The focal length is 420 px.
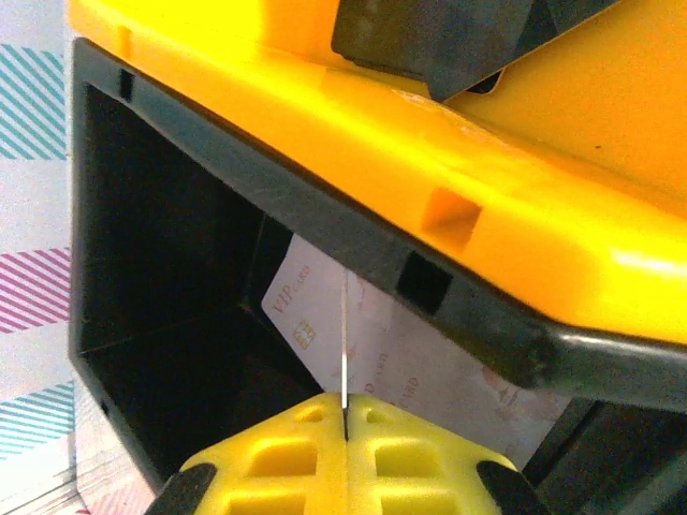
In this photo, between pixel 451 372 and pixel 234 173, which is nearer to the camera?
pixel 234 173

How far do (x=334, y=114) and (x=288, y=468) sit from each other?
0.058 metres

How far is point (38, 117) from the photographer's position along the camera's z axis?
34.2 cm

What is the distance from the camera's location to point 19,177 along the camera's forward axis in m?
0.353

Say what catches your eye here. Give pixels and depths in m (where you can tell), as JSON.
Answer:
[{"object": "black bin", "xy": [162, 269], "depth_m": 0.162}, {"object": "pale card", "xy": [413, 366], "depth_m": 0.146}, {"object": "edge-on card", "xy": [344, 343]}]

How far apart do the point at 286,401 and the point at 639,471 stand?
0.119 meters

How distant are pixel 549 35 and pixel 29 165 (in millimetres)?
403

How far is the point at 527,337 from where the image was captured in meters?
0.049

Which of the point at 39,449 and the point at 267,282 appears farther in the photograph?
the point at 39,449

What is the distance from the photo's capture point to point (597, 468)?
9.4 cm

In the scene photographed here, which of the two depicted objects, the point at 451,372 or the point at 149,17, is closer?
the point at 149,17

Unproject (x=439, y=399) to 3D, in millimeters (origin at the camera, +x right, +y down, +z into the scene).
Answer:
(34, 48, 142)

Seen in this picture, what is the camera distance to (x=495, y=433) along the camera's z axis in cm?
13.3

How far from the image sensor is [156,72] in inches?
3.53

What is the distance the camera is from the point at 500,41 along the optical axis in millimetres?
108

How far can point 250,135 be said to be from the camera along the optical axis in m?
0.077

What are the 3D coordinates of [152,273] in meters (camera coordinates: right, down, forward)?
(-0.071, 0.005, 0.160)
